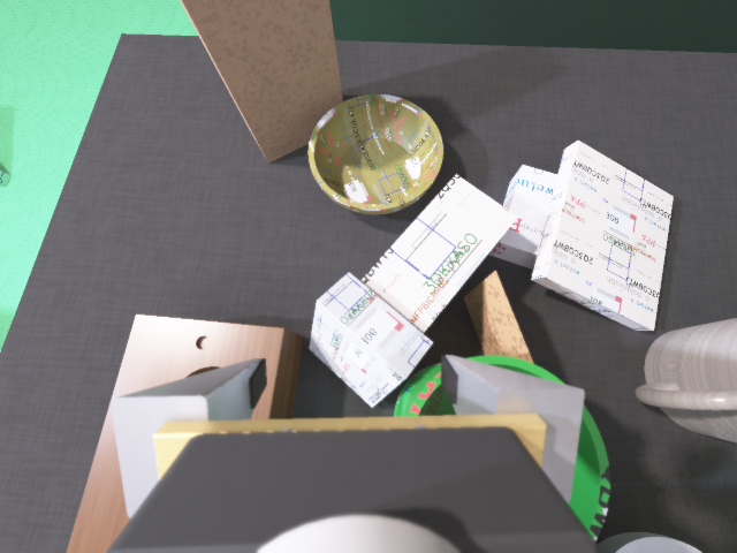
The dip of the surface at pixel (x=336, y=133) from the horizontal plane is 62°.
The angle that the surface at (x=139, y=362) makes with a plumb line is 90°.
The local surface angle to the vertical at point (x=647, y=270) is 72°.
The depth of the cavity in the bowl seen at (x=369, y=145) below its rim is 3 cm.
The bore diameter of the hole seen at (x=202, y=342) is 1 cm.
